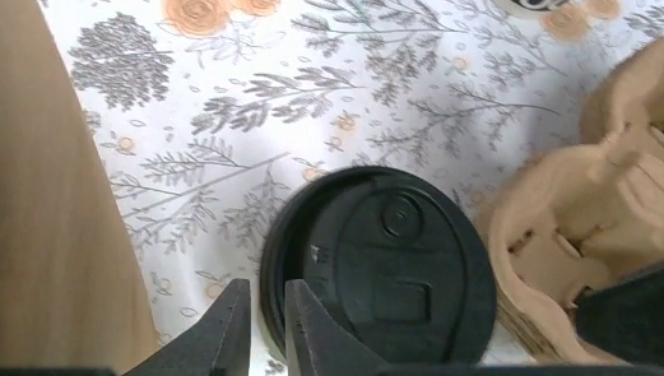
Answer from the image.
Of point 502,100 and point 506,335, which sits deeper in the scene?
Point 502,100, I'd say.
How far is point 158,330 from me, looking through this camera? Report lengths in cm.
Somewhere near 27.5 centimetres.
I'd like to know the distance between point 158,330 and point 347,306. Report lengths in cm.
My estimate is 14.0 centimetres.
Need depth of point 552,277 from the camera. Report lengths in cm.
The depth is 31.8 centimetres.
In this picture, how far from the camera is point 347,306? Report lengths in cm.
Maybe 17.8 centimetres.
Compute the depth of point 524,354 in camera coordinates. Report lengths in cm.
That's 32.5 centimetres.
